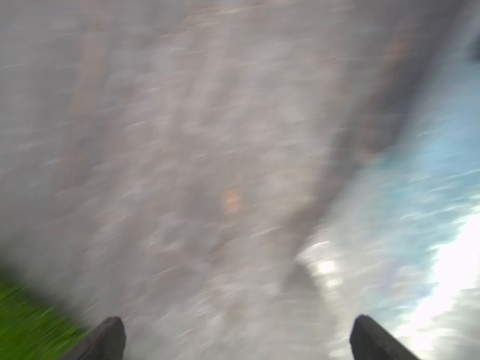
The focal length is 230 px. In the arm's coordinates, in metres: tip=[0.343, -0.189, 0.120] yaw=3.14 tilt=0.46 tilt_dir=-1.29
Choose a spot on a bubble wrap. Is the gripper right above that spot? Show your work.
Bubble wrap: pixel (455, 227)
Spot straight below the gripper: (248, 257)
Offset right in the picture ≈ 0.154 m
Offset up in the picture ≈ 0.026 m
Picture right, in the arm's axes = (cos(yaw), sin(yaw)) = (cos(3.14), sin(3.14)) = (-1.000, 0.002)
Picture up, in the arm's axes = (-sin(yaw), cos(yaw)) = (-0.002, -1.000)
Move = offset right · picture right + offset up · picture up = 0.154 · (-1.000, 0.002) + 0.026 · (-0.002, -1.000) = (-0.154, -0.026) m
Target = tip + move = (0.343, -0.189) + (-0.154, -0.026) = (0.189, -0.215) m
Length of the move = √((-0.154)² + (-0.026)²) = 0.156 m
Lined up (within 0.02 m)? 0.156 ≥ 0.02, so no
